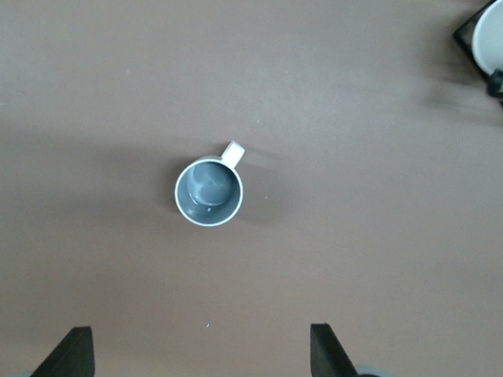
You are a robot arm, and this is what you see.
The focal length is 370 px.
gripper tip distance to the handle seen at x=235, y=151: 34.2cm
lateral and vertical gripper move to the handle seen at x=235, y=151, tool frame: 2.4cm right; 8.1cm up
